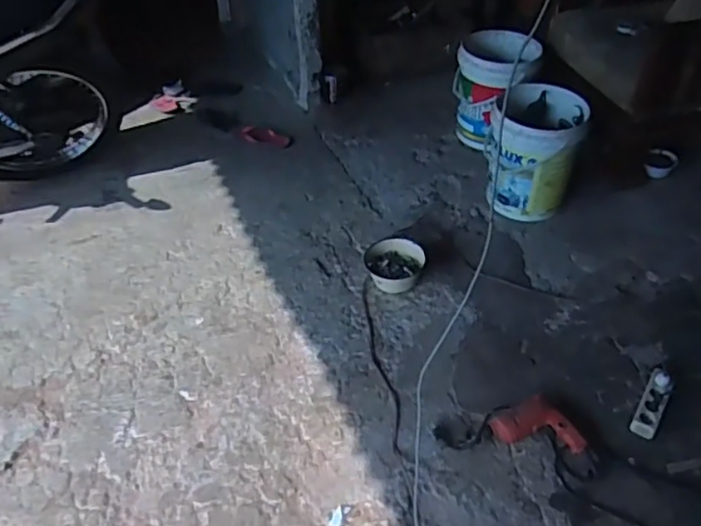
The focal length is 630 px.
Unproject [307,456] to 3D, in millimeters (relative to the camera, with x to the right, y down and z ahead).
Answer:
(-103, 465, 1529)

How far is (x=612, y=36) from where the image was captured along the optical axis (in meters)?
2.174

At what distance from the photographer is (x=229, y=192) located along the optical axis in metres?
2.265

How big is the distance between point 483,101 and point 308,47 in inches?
28.84

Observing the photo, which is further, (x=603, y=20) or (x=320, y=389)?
(x=603, y=20)

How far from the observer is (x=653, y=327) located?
5.974 ft

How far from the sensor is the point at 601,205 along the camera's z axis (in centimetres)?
219.4

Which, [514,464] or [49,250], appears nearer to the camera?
[514,464]

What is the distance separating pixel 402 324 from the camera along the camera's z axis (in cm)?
179.3

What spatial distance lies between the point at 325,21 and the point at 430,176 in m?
0.785

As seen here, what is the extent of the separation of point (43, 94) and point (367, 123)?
3.787 feet

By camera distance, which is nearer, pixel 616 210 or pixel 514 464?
pixel 514 464

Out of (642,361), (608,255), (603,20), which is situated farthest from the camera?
(603,20)

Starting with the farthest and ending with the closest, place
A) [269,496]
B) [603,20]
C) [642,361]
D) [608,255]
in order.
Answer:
1. [603,20]
2. [608,255]
3. [642,361]
4. [269,496]

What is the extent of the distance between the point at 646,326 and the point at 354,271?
2.859 ft

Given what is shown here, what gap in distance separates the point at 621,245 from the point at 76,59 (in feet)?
6.025

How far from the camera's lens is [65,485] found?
4.909 ft

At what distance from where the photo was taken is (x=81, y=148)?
7.598 ft

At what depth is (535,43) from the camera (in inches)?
88.37

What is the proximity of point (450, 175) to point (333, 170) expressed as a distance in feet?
1.418

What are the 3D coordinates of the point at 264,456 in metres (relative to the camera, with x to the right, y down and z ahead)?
(-0.206, 0.464, 1.533)

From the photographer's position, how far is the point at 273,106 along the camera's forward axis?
266.3 centimetres

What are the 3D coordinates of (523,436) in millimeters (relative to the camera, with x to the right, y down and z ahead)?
(418, 419, 1499)
